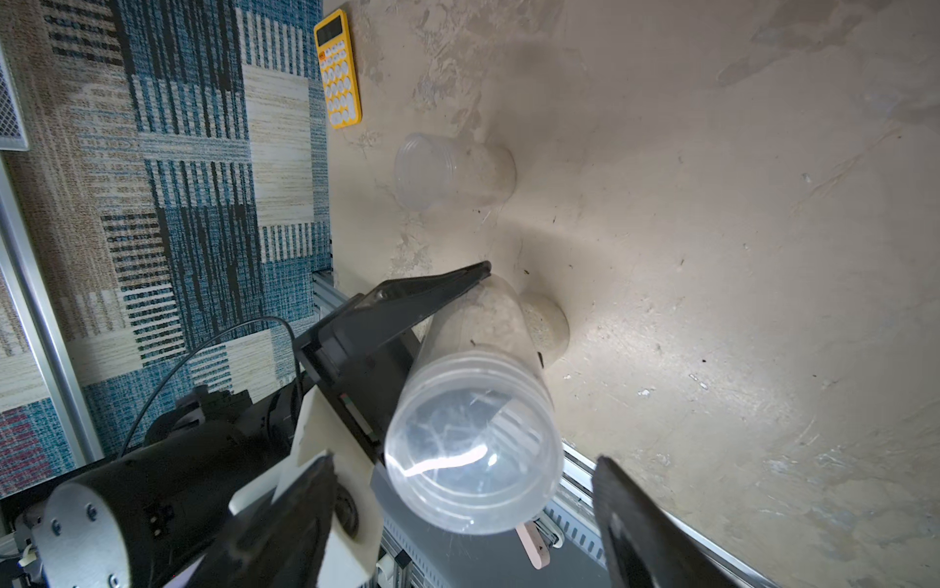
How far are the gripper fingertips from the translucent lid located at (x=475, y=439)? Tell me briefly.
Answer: The distance separating the translucent lid located at (x=475, y=439) from the fingertips is 11 mm.
